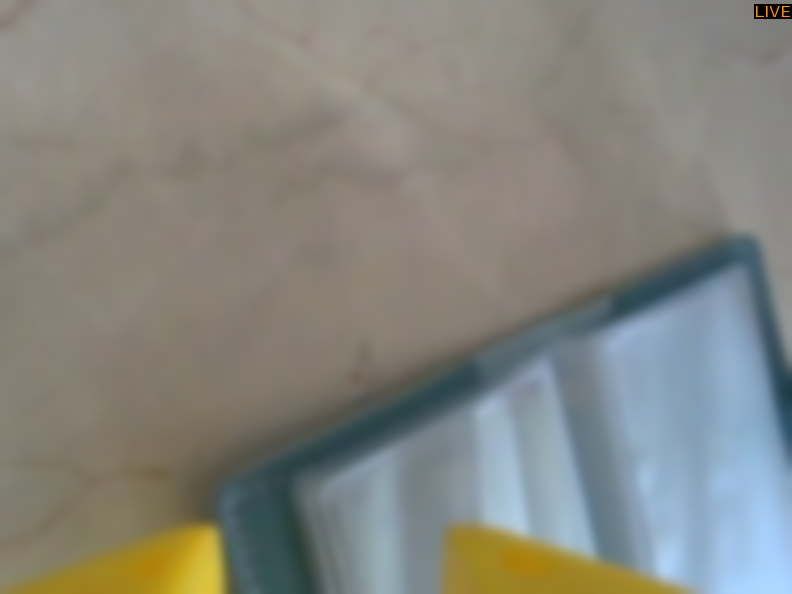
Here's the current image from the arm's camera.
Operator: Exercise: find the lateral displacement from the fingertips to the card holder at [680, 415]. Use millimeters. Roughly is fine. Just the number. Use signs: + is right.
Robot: 77
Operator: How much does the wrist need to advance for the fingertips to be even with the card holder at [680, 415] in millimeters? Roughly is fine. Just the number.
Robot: 65
